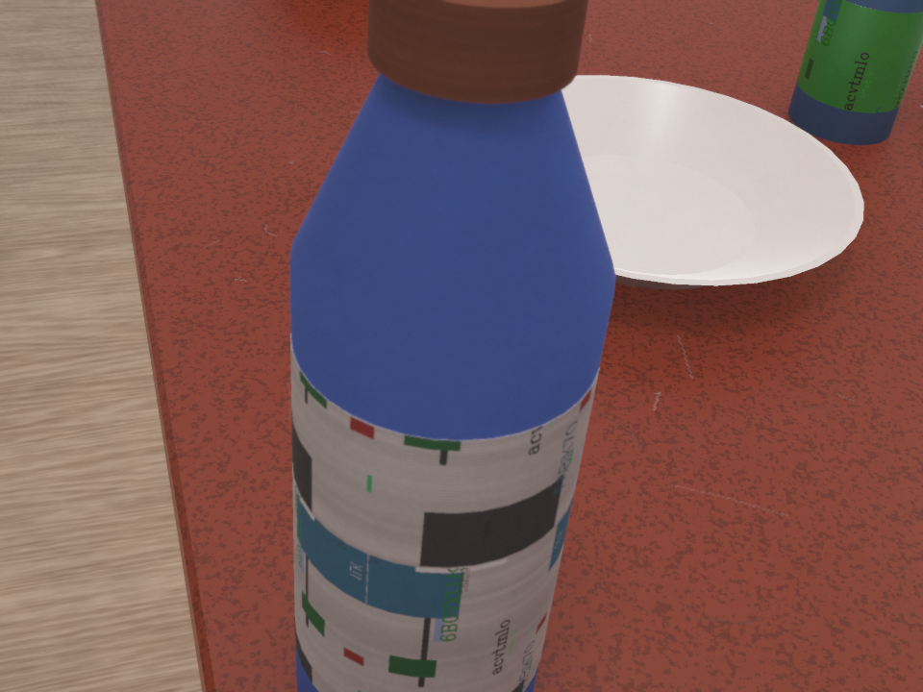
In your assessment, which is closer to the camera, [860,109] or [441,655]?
[441,655]

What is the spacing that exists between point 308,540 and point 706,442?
149mm

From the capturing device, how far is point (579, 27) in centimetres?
14.9

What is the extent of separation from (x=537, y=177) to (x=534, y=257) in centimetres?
1.1

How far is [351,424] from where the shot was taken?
0.172 meters

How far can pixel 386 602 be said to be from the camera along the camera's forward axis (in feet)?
0.634

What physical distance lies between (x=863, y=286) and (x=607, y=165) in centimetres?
10.6

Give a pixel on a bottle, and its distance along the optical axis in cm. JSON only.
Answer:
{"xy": [444, 354], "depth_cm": 15.9}

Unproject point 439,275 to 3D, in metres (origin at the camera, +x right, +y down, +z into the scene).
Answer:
(-0.003, -0.010, 0.156)

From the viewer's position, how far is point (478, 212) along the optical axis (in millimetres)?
154

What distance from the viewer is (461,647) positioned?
20.0cm

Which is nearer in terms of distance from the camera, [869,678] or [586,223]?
[586,223]

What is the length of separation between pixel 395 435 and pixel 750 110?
0.314 m

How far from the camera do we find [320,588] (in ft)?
0.664

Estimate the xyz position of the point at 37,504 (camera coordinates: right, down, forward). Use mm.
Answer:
(-452, 169, 1189)

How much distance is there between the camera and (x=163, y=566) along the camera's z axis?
1136mm

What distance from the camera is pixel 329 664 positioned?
0.213 meters
